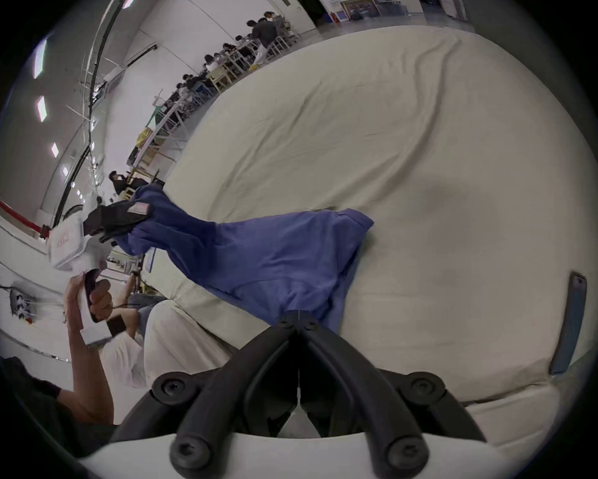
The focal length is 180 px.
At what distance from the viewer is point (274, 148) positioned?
393 mm

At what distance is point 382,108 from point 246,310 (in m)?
0.466

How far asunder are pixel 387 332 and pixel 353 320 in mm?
46

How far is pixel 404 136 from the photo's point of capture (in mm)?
240

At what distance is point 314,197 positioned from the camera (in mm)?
291

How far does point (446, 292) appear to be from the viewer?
15.8 centimetres

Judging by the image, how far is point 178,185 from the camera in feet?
2.275

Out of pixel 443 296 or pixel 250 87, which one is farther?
pixel 250 87

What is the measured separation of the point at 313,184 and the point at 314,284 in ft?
0.621

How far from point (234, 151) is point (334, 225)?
46.2 cm

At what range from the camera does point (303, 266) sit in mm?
174

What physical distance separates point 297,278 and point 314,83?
1.921ft

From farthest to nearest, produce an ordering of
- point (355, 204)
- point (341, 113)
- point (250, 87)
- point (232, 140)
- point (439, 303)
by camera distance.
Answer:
point (250, 87), point (232, 140), point (341, 113), point (355, 204), point (439, 303)

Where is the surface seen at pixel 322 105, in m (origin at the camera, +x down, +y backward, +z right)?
(-0.330, -0.366, 0.059)

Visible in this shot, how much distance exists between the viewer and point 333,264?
0.201m

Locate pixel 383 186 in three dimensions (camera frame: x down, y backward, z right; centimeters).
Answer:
(-7.6, -23.7, 12.2)

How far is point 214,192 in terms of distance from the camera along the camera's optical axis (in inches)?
18.36

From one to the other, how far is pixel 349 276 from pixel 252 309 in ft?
0.523

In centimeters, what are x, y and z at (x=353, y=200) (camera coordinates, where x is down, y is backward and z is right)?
(-5.7, -25.5, 8.0)

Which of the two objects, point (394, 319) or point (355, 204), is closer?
point (394, 319)

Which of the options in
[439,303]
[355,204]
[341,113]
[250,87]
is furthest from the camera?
[250,87]

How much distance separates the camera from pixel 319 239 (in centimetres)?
17.1

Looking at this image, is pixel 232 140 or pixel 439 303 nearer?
pixel 439 303
